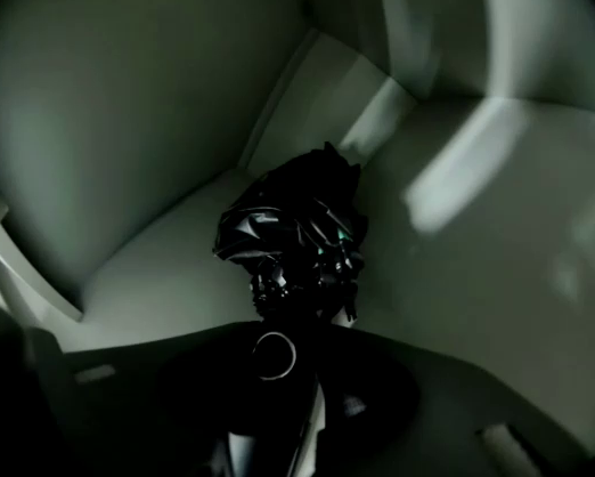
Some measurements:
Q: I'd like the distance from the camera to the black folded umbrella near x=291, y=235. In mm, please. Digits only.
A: 100
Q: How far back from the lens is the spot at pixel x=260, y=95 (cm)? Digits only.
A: 20.4
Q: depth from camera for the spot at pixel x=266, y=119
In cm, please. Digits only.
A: 25.6
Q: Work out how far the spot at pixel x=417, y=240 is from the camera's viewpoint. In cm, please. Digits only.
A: 11.2
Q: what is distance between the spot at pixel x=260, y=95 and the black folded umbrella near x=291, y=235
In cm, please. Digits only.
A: 23.7
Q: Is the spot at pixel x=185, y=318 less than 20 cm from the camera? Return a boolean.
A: True
